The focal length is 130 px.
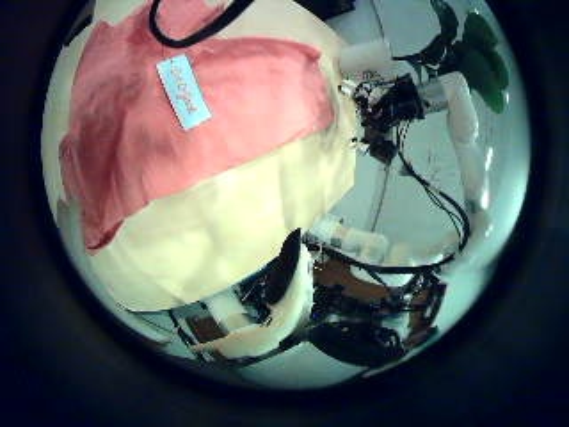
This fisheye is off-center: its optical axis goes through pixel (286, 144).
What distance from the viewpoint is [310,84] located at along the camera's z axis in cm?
35.3

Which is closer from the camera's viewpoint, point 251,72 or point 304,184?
point 251,72

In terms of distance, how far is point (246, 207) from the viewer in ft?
0.83

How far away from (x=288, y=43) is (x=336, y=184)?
53.8 centimetres

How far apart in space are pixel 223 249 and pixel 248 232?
6.8cm

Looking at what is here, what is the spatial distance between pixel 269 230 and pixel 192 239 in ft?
0.61

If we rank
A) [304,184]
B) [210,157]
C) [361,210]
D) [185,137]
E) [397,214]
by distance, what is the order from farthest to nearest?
[361,210] > [397,214] > [304,184] > [210,157] > [185,137]

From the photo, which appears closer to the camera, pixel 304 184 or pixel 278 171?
pixel 278 171

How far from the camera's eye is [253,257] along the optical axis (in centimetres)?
27.4

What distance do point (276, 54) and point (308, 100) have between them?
0.15 metres

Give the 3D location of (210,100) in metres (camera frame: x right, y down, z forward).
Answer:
(-0.105, -0.060, 0.166)

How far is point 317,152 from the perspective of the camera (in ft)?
1.35

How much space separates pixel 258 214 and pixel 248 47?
1.089ft

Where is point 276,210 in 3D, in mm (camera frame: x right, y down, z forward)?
(-25, 166, 315)

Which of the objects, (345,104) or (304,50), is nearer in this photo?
(304,50)

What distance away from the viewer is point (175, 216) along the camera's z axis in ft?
0.52

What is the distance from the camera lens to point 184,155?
0.461ft

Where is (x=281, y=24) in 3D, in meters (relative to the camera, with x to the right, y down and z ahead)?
(-0.012, -0.298, 0.262)

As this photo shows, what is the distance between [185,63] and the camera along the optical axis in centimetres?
12.3

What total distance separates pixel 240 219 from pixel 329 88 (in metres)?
0.47

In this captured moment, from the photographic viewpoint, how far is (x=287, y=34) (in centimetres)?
27.9

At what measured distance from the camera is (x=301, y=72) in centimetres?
32.4

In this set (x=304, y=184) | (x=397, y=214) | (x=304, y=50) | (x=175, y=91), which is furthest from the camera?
(x=397, y=214)
